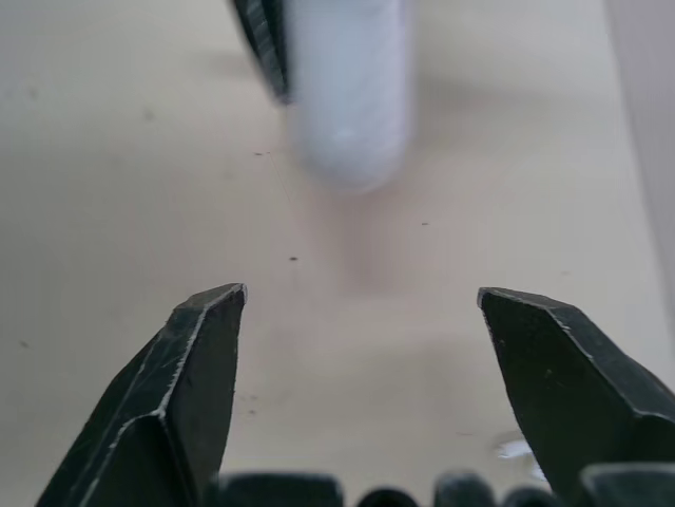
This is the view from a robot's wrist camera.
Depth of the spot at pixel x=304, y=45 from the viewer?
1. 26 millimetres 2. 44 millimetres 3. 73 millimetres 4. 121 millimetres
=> 3. 73 millimetres
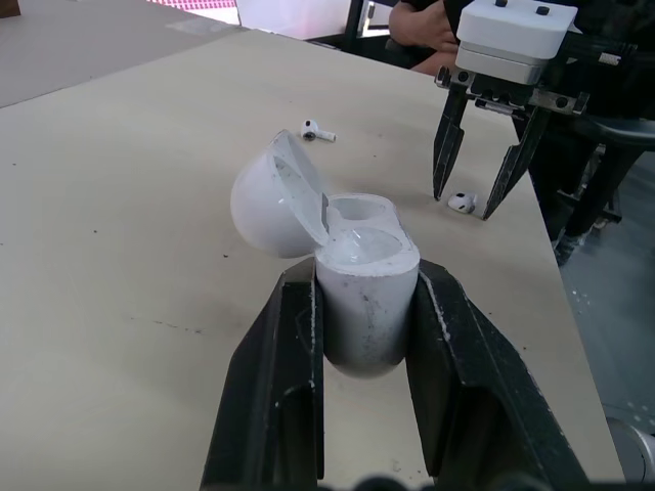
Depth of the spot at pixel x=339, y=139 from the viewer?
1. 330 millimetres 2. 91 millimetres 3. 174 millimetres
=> 1. 330 millimetres
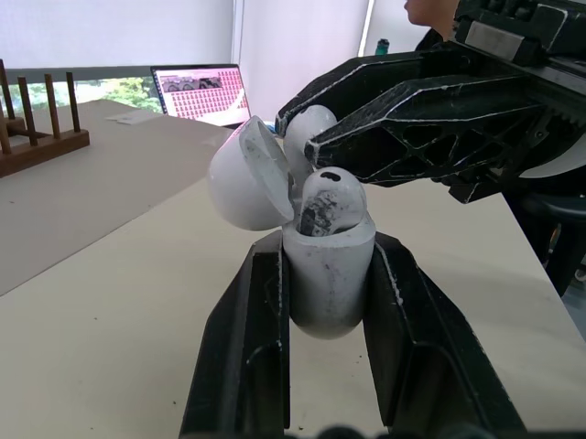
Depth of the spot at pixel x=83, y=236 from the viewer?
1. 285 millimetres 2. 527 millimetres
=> 1. 285 millimetres
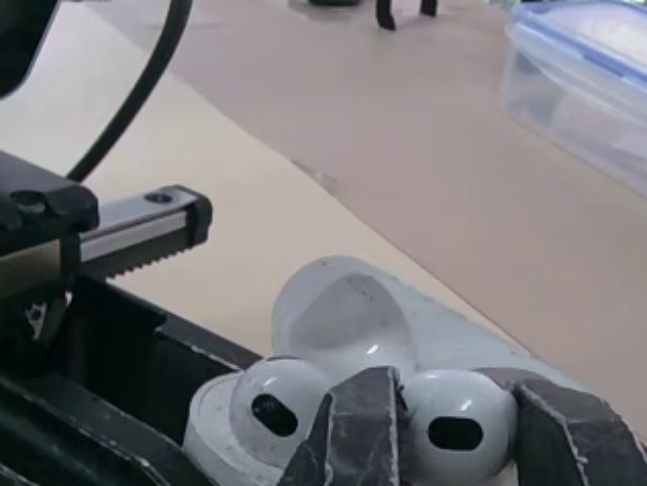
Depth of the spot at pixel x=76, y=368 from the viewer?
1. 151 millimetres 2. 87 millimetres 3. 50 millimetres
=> 1. 151 millimetres
